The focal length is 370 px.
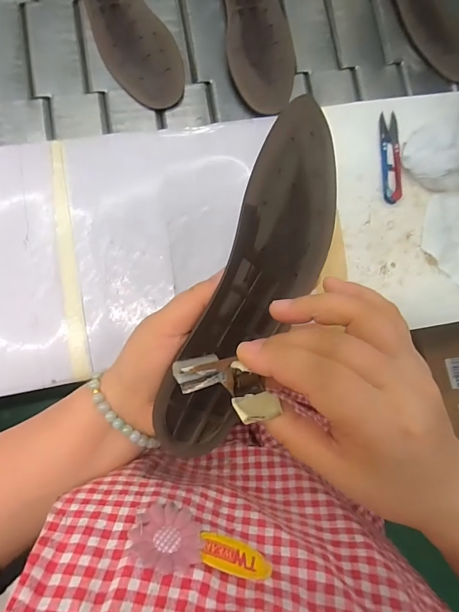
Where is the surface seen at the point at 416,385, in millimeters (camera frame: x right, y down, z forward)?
(88, 38, 173)

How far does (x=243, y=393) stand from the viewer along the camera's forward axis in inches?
8.35

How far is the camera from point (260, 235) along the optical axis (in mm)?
240

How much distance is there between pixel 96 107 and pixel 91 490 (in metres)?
0.42

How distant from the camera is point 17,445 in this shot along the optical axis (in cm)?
25.0

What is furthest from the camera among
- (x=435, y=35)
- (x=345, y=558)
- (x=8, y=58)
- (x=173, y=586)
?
(x=435, y=35)

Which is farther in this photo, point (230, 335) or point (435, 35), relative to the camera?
point (435, 35)

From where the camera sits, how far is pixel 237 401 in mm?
207

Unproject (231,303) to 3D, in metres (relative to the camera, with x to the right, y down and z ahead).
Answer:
(0.001, -0.002, 0.243)

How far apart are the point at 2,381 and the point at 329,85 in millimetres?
505

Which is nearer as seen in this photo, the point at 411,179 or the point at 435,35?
the point at 411,179

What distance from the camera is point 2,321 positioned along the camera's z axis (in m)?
0.36

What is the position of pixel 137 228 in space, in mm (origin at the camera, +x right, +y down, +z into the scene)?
(-94, -79, 375)

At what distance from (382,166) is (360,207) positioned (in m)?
0.05

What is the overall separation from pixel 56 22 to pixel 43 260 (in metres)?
0.31

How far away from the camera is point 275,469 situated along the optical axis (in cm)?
27.1

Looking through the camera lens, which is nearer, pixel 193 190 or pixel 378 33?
pixel 193 190

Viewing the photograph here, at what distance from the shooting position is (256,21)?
1.515 ft

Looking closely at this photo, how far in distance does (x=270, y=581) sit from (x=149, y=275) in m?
0.27

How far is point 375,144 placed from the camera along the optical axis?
1.315 ft

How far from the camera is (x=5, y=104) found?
42.7cm

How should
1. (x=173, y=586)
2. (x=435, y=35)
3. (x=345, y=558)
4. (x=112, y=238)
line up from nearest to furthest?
1. (x=173, y=586)
2. (x=345, y=558)
3. (x=112, y=238)
4. (x=435, y=35)

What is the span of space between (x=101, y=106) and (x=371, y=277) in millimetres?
369
